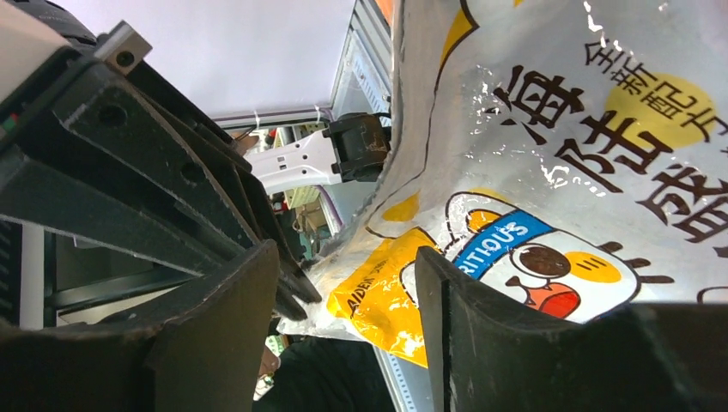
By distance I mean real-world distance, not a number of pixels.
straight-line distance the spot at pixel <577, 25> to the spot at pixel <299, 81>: 72.8 cm.
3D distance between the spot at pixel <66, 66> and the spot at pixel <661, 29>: 17.1 cm.
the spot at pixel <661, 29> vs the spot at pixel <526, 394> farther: The spot at pixel <661, 29>.
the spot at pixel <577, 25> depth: 9.7 cm.
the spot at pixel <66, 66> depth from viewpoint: 12.0 cm.
